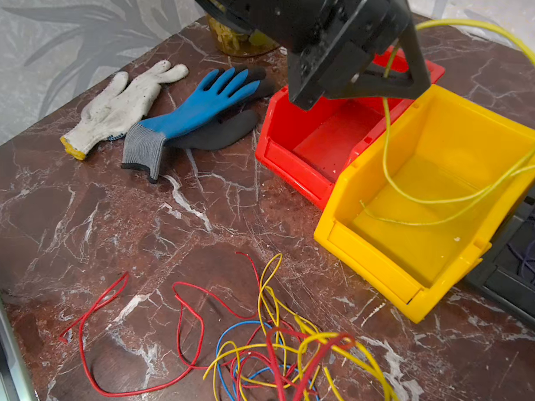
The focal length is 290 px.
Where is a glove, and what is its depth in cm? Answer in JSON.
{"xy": [117, 107], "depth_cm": 45.2}
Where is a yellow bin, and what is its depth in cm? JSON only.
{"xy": [455, 145], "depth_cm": 30.8}
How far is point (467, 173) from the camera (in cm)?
31.8
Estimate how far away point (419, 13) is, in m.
0.512
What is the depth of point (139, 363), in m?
0.289
